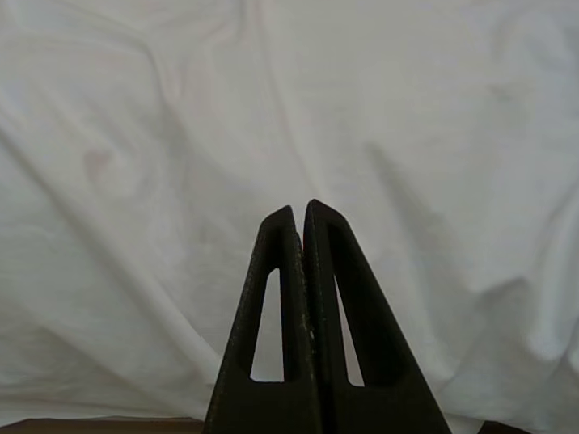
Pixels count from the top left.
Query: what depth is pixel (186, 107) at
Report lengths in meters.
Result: Looks like 0.323 m.
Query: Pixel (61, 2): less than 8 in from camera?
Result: no
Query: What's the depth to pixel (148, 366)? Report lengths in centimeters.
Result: 34.0 cm or so.
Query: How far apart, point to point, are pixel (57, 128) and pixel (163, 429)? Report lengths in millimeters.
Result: They're about 410 mm apart.
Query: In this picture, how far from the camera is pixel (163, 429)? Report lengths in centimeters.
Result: Around 58.8 cm.
